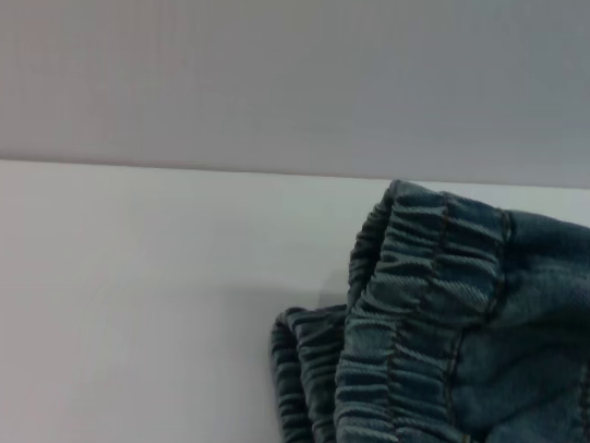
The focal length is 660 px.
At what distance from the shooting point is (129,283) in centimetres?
28.6

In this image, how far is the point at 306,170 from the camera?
1.177 feet

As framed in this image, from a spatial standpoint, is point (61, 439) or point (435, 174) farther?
point (435, 174)

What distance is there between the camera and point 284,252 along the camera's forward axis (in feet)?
1.032

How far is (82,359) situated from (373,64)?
186mm

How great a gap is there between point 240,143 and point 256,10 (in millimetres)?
73

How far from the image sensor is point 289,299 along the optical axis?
293 mm

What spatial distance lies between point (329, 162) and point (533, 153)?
0.112 m

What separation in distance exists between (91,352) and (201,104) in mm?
130

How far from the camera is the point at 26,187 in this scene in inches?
12.62

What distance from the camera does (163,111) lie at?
322 mm

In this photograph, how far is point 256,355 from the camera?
0.884ft

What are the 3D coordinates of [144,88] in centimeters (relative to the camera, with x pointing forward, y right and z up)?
(31.3, -7.1, 6.3)

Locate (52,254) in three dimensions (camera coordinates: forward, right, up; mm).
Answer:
(292, -107, -15)

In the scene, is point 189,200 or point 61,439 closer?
point 61,439

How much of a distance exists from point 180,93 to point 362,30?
0.090 metres

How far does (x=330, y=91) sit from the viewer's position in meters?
0.326

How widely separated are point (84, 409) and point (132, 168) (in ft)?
0.460

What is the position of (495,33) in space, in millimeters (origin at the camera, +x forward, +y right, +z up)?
(316, 93, 88)

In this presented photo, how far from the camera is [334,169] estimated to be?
0.360 m
